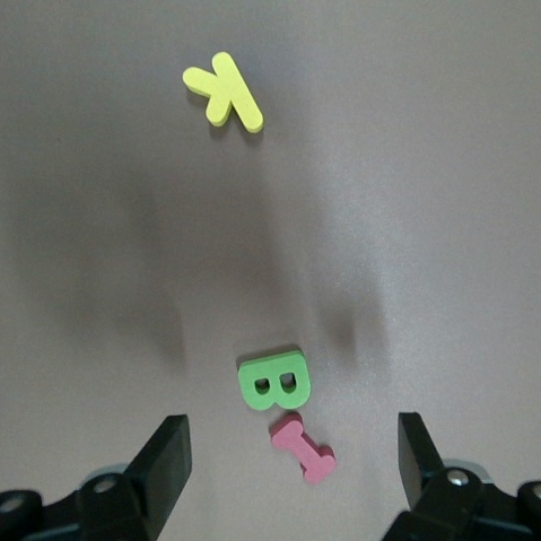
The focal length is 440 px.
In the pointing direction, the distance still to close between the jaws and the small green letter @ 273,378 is 0.03 m.
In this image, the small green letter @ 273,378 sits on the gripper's left.
